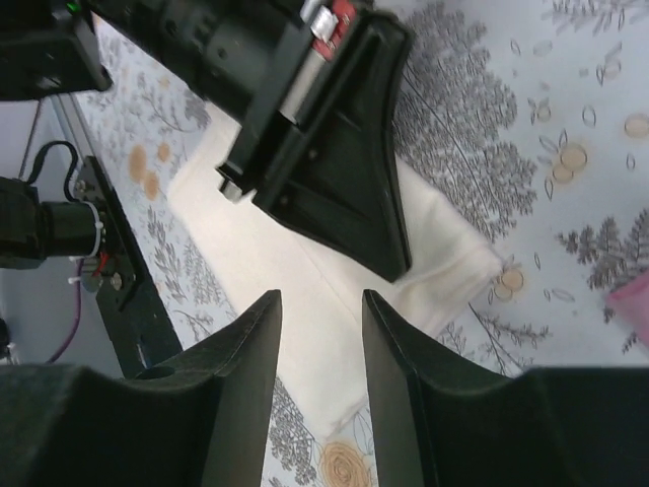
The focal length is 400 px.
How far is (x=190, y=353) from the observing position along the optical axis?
0.285ft

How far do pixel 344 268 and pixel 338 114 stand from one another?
10.5 cm

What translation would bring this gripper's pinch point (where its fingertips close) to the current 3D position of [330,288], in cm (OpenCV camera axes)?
(0.5, 0.7, 11.0)

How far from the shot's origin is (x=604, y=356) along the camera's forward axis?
0.546 feet

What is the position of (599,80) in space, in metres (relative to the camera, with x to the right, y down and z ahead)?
(0.116, -0.070, 0.166)

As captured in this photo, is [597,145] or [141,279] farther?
[141,279]

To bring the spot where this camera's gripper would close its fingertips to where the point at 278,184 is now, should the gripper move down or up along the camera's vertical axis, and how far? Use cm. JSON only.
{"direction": "up", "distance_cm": 4.9}

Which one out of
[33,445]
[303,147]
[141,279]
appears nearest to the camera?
[33,445]

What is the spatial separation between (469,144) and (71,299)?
571 millimetres

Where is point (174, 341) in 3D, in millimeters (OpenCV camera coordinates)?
(-145, 90, 383)

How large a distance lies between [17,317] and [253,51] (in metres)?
0.815

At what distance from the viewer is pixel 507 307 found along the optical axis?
0.626ft

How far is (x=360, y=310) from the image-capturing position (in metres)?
0.236

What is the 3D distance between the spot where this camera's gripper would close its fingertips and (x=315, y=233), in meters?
0.062

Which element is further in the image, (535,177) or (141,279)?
(141,279)

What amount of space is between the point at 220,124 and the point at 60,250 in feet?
0.800

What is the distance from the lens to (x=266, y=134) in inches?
6.76

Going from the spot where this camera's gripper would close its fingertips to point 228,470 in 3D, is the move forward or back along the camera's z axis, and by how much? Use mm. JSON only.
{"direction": "back", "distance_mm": 75}

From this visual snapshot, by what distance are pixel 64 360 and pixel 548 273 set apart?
64.4cm

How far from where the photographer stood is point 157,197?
0.397 m

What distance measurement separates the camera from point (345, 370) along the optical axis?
0.253 m

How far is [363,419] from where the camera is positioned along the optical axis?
0.241 meters

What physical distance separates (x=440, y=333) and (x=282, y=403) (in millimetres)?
140

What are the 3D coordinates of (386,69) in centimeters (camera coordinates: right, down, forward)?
(2.4, -6.9, 15.4)

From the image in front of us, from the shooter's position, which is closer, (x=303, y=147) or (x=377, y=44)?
(x=377, y=44)

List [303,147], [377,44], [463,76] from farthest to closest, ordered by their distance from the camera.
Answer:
[463,76] → [303,147] → [377,44]

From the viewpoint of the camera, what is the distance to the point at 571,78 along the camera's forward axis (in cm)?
17.2
